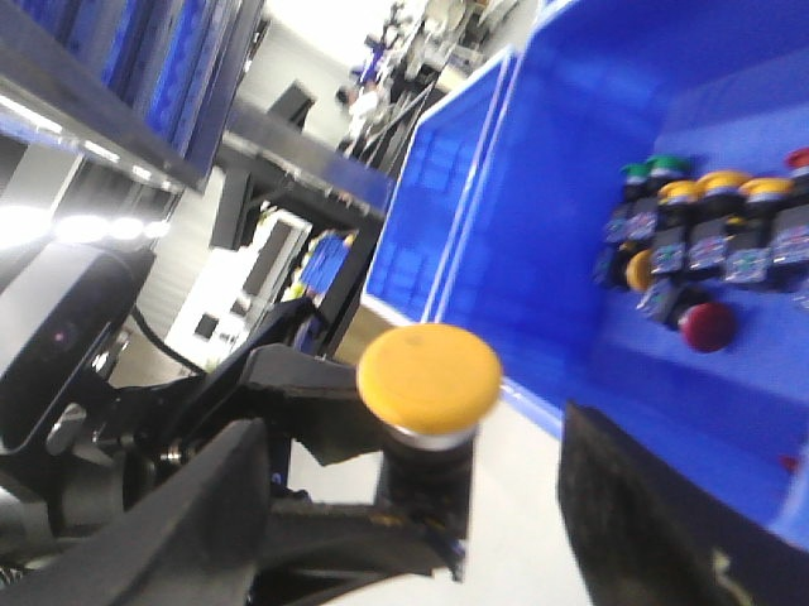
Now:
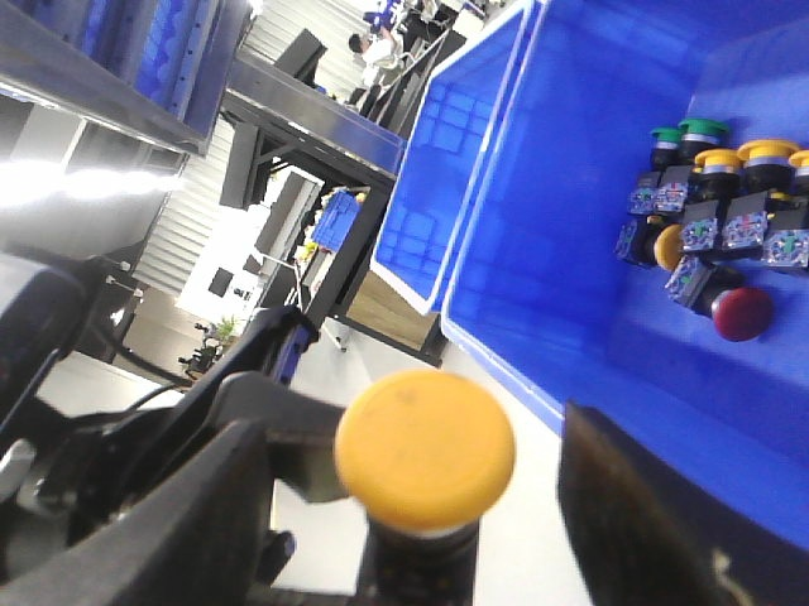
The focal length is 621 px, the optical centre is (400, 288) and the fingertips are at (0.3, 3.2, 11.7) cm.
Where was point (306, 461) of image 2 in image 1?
[322, 422]
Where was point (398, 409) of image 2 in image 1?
[408, 349]
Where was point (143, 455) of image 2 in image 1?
[184, 412]
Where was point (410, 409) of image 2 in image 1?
[418, 349]
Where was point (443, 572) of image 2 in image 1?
[444, 491]
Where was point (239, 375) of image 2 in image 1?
[265, 347]
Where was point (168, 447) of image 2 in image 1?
[205, 406]
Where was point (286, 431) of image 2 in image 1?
[308, 387]
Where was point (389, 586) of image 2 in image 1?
[401, 500]
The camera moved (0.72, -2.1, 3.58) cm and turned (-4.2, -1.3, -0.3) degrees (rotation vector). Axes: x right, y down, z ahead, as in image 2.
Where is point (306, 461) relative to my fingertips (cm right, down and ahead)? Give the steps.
In image 1: (322, 422)
Lens distortion: small
With the camera's turn undone = (322, 422) rotated by (4.2, 1.3, 0.3) degrees = (337, 374)
Disparity in y = 374 − 461 = -87 px
Pixels from centre = 374 − 288 = 86 px
Depth = (focal length × move down − pixels from centre × move ahead) ÷ disparity = (621 × (-2.1) − 86 × 3.58) ÷ (-87) = (-1304.1 − 307.88) ÷ (-87) = -1611.98 ÷ (-87) = 18.5 cm
Right of the camera = (x − centre x) × depth ÷ focal length = (306 − 400) × 18.5 ÷ 621 = -2.8 cm
Down from the camera = (y − centre y) × depth ÷ focal length = (461 − 288) × 18.5 ÷ 621 = 5.2 cm
From the fingertips = (right, down, depth) − fingertips = (-2.8, 5.2, 18.5) − (0.3, 3.2, 11.7) = (-3.1, 2.0, 6.8) cm
Between the fingers? no
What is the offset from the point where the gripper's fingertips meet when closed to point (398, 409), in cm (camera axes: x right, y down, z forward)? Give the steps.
In image 1: (408, 349)
Lens distortion: small
With the camera's turn undone = (408, 349) rotated by (4.2, 1.3, 0.3) degrees = (422, 303)
Disparity in y = 303 − 409 = -106 px
Pixels from centre = 303 − 288 = 15 px
Depth = (focal length × move down − pixels from centre × move ahead) ÷ disparity = (621 × (-2.1) − 15 × 3.58) ÷ (-106) = (-1304.1 − 53.7) ÷ (-106) = -1357.8 ÷ (-106) = 12.8 cm
Right of the camera = (x − centre x) × depth ÷ focal length = (398 − 400) × 12.8 ÷ 621 = 0.0 cm
Down from the camera = (y − centre y) × depth ÷ focal length = (409 − 288) × 12.8 ÷ 621 = 2.5 cm
From the fingertips = (right, down, depth) − fingertips = (0.0, 2.5, 12.8) − (0.3, 3.2, 11.7) = (-0.3, -0.7, 1.1) cm
Between the fingers? maybe
